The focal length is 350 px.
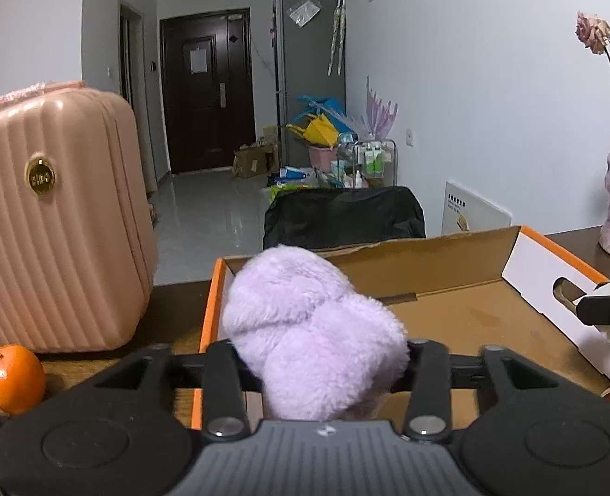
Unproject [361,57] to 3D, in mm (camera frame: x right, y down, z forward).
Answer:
(382, -1334, 2144)

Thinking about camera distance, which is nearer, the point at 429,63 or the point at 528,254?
the point at 528,254

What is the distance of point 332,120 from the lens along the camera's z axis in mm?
2342

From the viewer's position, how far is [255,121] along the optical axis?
4.306 m

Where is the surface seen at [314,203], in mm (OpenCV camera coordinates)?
(29, -141, 1099)

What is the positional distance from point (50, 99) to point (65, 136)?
0.109 ft

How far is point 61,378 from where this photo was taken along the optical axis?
9.84 inches

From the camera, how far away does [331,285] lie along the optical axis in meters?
0.107

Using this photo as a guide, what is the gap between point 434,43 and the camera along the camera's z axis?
1.234 m

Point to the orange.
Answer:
(14, 378)

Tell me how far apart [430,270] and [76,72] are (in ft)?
8.477

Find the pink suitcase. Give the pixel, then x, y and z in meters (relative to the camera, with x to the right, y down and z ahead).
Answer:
[48, 218], at (-0.199, -0.021, 0.212)

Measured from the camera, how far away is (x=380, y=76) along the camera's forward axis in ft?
6.219

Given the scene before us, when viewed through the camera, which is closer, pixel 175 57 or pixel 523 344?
pixel 523 344

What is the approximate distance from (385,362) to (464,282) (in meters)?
0.305

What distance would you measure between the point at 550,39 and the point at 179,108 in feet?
14.045

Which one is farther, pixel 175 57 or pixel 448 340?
pixel 175 57

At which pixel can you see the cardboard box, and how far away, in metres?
[459, 301], 0.337 metres

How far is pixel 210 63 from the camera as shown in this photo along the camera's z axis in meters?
3.850

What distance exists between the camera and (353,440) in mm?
56
